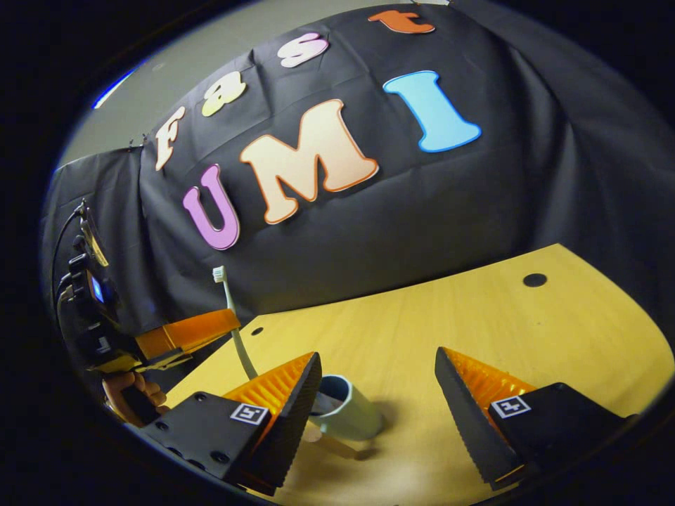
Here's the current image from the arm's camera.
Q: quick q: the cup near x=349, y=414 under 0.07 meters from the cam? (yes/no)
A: No.
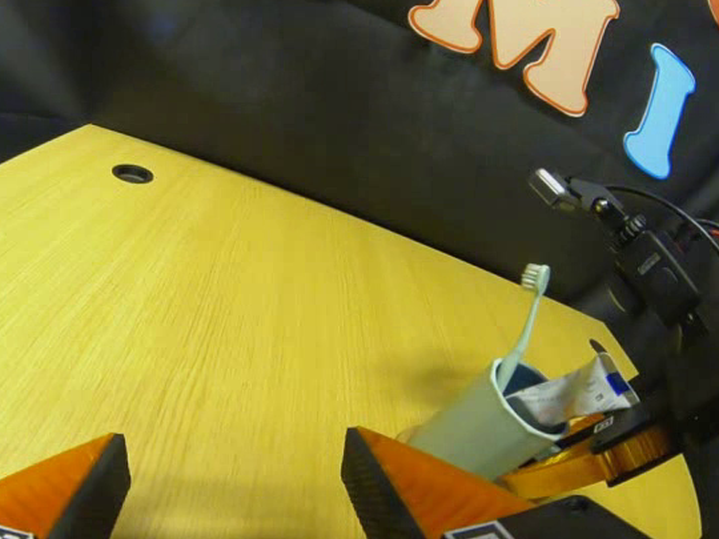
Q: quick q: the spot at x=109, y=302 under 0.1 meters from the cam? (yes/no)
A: No.
